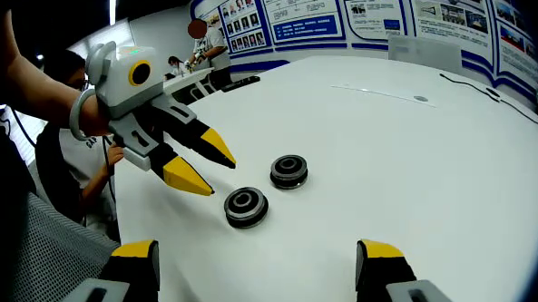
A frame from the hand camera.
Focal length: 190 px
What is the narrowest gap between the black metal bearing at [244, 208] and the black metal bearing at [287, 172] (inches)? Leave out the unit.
1.0
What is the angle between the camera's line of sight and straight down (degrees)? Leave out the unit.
58
